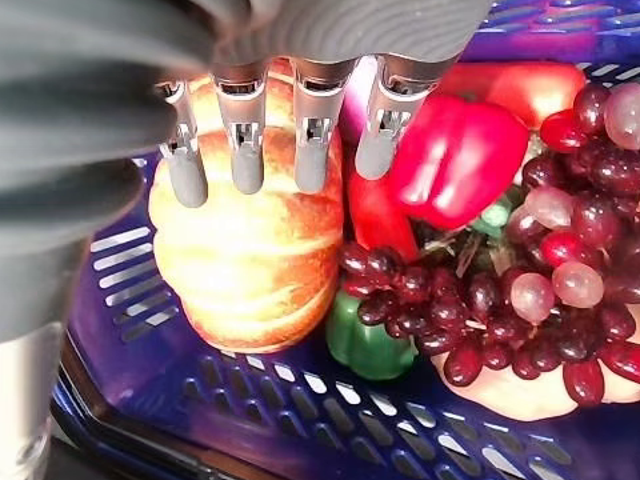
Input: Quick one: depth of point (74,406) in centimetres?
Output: About 26.8 centimetres
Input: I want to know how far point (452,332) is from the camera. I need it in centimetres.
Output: About 30.2 centimetres
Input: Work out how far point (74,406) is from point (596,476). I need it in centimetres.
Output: About 35.8 centimetres
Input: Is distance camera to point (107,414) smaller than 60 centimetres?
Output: Yep
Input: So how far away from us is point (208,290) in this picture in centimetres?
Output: About 25.9 centimetres
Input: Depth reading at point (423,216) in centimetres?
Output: About 30.2 centimetres
